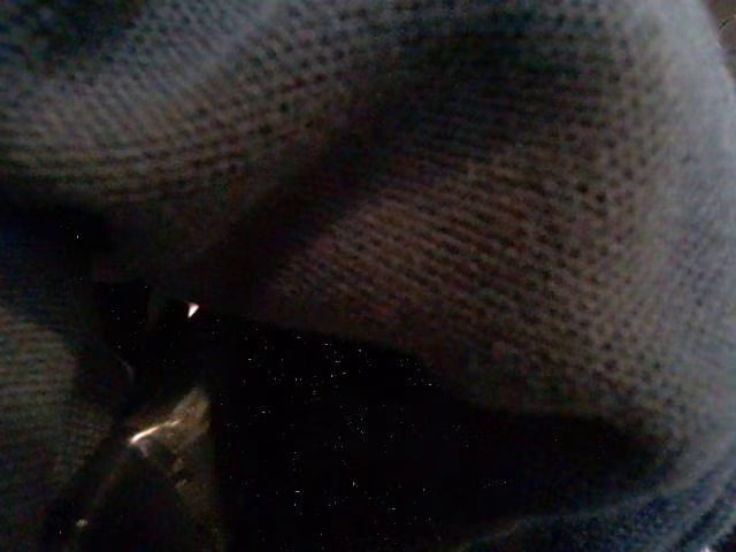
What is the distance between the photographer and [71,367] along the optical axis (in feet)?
0.202

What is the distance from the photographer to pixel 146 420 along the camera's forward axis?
0.065 m

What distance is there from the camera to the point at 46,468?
0.199 ft

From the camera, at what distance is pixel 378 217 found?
54 millimetres

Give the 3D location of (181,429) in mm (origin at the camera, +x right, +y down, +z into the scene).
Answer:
(-27, 23, 66)

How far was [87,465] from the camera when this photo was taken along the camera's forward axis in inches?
2.52

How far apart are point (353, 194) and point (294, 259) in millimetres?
11

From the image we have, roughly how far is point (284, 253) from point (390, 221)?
0.56 inches

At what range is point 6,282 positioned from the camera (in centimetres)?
4.9

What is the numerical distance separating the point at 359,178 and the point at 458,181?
0.44 inches

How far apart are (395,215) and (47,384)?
4.9 cm

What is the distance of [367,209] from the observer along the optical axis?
0.054m

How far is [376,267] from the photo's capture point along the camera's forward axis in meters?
0.054

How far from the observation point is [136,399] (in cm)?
6.5

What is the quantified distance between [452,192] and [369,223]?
0.033ft

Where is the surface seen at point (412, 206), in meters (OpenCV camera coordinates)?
(0.005, -0.007, 0.052)

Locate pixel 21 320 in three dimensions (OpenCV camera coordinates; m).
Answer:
(-0.042, 0.006, 0.056)
